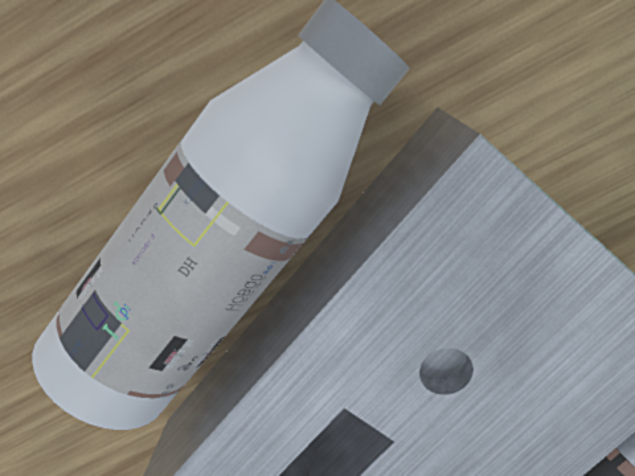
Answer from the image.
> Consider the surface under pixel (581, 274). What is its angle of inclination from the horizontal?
About 0 degrees.
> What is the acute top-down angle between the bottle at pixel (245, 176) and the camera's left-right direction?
About 52 degrees.
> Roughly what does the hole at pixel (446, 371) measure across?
About 1.5 cm.
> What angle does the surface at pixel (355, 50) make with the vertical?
About 88 degrees.
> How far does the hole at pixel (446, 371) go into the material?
About 0.8 cm.
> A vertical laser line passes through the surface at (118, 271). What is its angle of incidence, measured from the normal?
About 40 degrees.
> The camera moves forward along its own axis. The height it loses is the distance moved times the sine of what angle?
About 70 degrees.
